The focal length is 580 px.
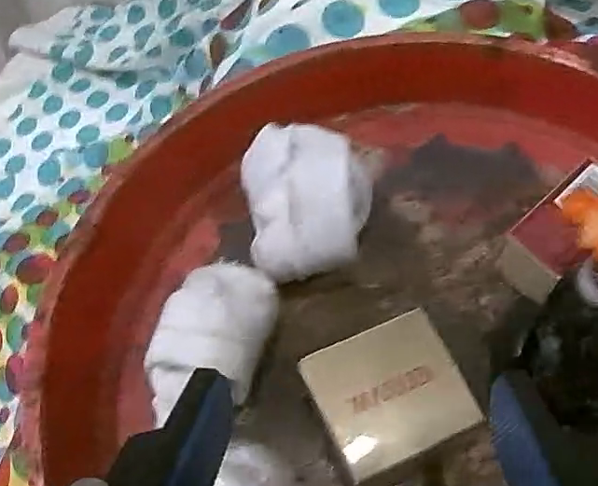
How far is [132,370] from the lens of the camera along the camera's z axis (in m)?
0.223

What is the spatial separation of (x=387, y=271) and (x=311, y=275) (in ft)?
0.122

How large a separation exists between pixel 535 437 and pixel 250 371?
0.117 meters

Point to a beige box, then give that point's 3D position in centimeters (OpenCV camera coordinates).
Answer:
[393,405], at (2.8, 4.9, 16.7)

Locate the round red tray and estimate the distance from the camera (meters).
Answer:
(370, 58), 0.265 meters

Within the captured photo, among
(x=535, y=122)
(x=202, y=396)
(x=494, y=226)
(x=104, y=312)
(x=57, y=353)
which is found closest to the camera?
(x=202, y=396)

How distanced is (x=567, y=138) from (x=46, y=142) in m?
0.441

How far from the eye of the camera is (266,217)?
218mm

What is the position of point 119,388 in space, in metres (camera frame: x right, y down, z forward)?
(-0.073, 0.059, 0.219)

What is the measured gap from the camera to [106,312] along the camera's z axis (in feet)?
0.744

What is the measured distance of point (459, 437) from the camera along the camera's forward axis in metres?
0.166

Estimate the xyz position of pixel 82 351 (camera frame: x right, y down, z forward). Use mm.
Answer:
(-85, 42, 211)

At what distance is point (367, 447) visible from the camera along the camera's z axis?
0.161 m

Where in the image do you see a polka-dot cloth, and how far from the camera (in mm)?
(15, 237), 385 mm

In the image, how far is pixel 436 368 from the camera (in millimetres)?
171

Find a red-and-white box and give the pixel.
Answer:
(557, 218)

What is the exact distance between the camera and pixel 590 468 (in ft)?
0.252

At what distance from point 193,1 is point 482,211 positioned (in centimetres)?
35.7

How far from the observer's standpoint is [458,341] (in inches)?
8.69

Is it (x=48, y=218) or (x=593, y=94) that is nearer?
(x=593, y=94)

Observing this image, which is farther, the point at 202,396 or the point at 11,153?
the point at 11,153
